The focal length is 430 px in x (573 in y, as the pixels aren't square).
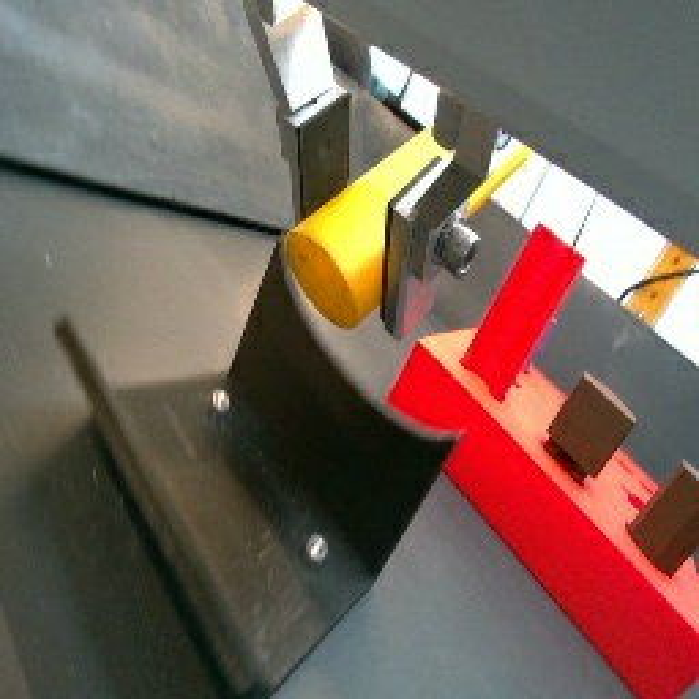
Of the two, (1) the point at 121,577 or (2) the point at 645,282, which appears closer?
(1) the point at 121,577

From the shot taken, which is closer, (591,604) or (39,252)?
(39,252)

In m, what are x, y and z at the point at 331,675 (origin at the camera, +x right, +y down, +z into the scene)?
(-0.004, 0.095, 0.164)

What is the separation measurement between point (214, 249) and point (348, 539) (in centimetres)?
23.7

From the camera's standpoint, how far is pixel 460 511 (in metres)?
0.298

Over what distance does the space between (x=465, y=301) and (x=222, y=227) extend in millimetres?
344

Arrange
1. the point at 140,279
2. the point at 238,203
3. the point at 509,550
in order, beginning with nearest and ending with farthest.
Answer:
the point at 140,279 < the point at 509,550 < the point at 238,203

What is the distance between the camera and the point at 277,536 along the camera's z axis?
18.6cm

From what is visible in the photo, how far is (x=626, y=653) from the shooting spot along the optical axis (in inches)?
10.46

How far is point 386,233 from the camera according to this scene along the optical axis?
123 millimetres

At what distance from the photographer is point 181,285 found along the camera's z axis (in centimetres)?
29.7

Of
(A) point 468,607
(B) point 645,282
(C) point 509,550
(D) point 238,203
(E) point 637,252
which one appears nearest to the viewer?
(A) point 468,607

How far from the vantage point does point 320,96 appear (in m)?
0.130

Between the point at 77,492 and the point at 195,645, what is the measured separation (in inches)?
2.44

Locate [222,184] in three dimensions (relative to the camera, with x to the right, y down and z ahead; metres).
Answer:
(-0.116, -0.121, 0.413)

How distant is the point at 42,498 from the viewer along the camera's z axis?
150 mm

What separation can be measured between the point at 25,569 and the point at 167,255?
0.700 feet

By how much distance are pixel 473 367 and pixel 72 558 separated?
284mm

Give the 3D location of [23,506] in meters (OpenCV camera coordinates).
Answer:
(-0.109, 0.040, 0.145)

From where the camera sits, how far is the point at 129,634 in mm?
136

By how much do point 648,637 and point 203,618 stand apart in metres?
0.279

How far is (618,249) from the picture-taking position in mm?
2173

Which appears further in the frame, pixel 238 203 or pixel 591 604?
pixel 238 203
